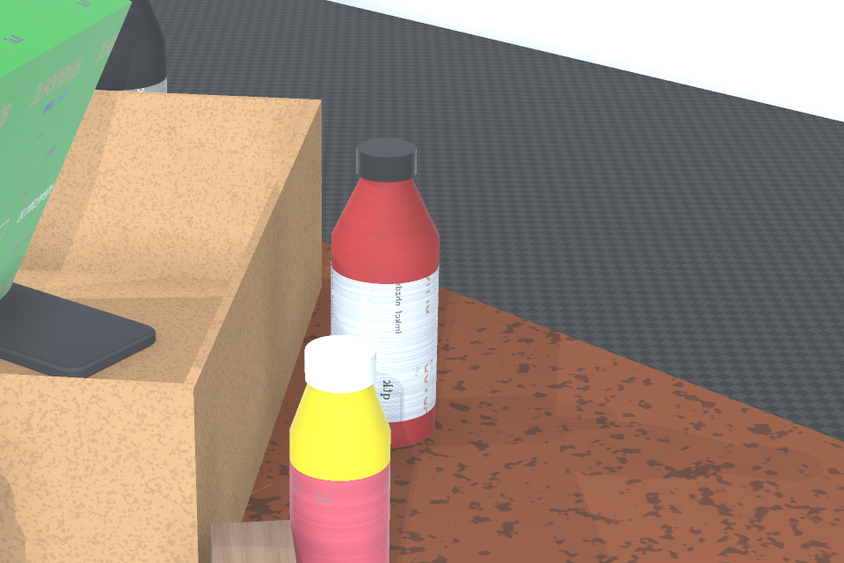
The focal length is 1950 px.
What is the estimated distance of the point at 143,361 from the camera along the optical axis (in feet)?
3.583

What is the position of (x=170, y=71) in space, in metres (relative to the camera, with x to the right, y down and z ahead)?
(-0.586, -0.489, 4.550)

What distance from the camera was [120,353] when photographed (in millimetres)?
1088

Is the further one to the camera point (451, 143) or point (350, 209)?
point (451, 143)

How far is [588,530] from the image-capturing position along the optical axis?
0.933m

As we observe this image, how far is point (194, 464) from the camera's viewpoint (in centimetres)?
80.4

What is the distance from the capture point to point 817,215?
12.265 ft

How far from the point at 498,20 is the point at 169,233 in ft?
12.167

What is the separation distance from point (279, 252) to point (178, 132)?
0.187 meters

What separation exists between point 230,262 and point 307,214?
0.326 ft

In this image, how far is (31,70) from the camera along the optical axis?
89.0 cm

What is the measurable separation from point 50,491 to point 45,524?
0.016 m

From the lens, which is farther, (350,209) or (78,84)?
(78,84)

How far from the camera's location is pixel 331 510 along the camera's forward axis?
0.823m

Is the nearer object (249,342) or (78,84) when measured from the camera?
(249,342)

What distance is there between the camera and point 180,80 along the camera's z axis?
4.486 m

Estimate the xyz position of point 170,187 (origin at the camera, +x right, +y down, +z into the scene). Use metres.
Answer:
(-0.153, -0.057, 1.184)
